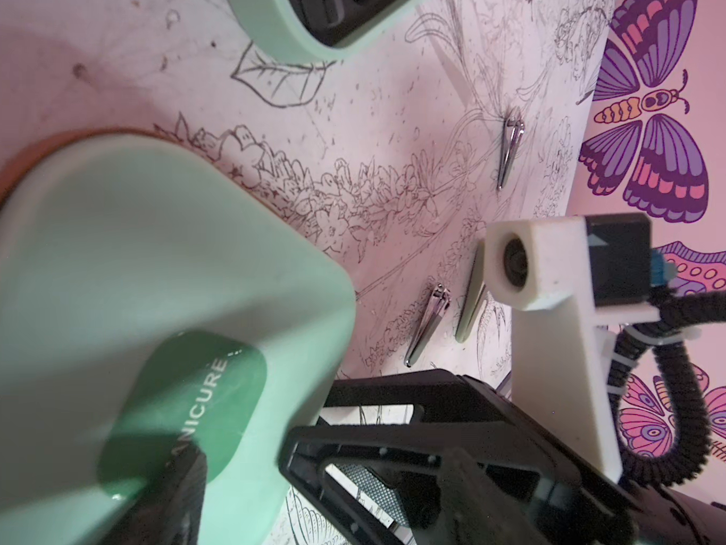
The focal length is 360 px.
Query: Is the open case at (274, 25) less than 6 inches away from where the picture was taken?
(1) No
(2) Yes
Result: 2
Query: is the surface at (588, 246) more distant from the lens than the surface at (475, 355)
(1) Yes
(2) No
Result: 2
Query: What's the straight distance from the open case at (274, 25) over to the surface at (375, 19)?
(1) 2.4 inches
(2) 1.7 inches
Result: 2
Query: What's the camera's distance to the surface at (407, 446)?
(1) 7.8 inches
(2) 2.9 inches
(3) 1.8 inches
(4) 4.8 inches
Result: 4
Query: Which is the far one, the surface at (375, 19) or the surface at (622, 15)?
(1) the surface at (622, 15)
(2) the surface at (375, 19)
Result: 1
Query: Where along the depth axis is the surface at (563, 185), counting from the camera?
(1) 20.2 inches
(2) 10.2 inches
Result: 1
